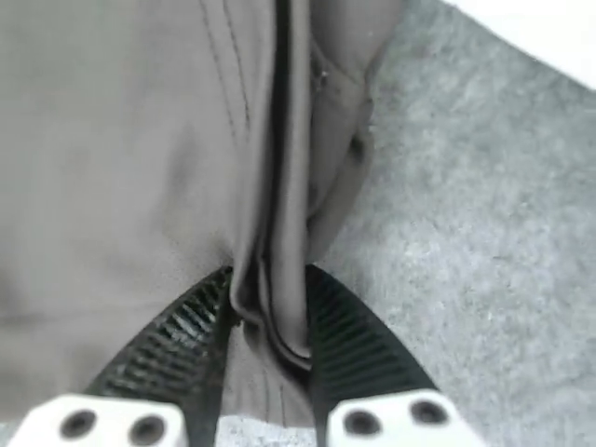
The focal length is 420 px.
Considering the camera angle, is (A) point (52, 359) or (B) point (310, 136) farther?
(A) point (52, 359)

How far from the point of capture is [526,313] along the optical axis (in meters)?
0.14

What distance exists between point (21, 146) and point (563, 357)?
0.19 m

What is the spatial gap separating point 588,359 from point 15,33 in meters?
0.20

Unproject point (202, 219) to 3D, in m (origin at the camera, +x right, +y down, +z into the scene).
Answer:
(-0.028, 0.001, 0.132)

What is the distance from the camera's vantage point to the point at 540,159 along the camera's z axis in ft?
0.39

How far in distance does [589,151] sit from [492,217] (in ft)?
0.10

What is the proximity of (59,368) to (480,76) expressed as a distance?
0.17 m

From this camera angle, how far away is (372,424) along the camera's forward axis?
2.93 inches

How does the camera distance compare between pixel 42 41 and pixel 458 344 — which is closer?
pixel 42 41

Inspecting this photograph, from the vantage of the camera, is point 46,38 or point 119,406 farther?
point 46,38

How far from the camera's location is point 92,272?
0.470 feet

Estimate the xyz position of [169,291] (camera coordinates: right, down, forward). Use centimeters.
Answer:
(-4.1, 2.5, 14.1)

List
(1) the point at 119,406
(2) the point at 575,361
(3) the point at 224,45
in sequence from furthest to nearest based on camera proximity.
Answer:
(2) the point at 575,361 → (3) the point at 224,45 → (1) the point at 119,406

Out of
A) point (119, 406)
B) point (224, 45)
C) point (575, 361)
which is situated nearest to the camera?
point (119, 406)

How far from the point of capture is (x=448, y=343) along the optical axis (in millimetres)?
143

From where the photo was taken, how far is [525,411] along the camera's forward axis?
0.15 meters

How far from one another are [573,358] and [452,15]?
0.382 ft

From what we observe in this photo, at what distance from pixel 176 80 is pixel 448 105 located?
0.07 meters

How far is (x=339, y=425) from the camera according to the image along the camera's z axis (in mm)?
72

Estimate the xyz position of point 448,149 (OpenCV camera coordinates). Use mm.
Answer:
(43, -19, 119)

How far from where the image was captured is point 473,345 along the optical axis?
0.467 feet

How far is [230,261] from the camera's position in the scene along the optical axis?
0.13 metres
